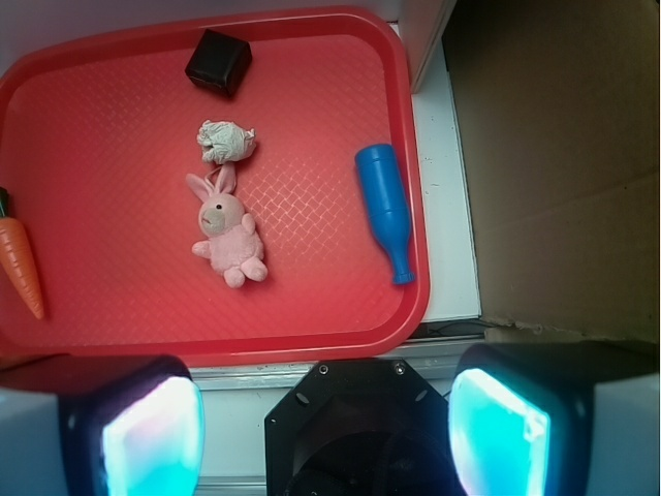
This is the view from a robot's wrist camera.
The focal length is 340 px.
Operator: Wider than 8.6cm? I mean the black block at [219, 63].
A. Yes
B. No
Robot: B
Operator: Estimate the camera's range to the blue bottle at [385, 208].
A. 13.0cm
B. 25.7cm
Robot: B
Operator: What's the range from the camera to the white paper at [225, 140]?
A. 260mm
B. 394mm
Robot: A
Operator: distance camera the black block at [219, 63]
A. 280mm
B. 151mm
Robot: A
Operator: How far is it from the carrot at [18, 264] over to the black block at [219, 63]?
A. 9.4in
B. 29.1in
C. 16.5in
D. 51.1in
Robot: A
